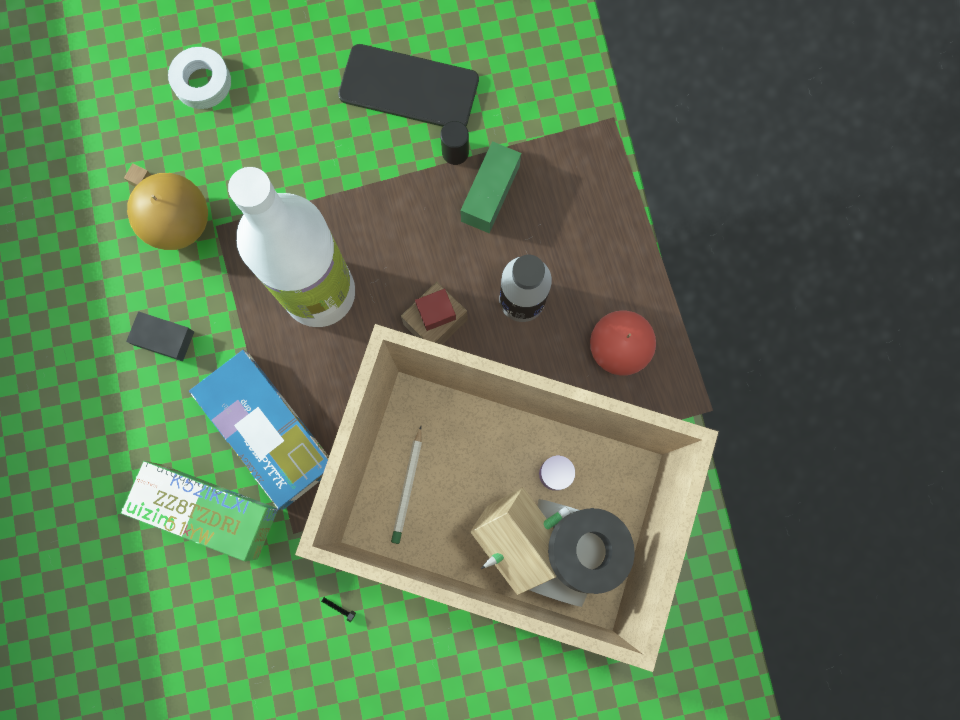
The bottle at x=524, y=288 is how far from the camera, in mm? Leave out the unit.
853

What is the distance between the block at x=160, y=336 and pixel x=774, y=583, measured point to point, in mm? Leave out the unit.
1293

Pixel x=716, y=414: less than 3700 millimeters from camera? Reply YES or NO.
YES

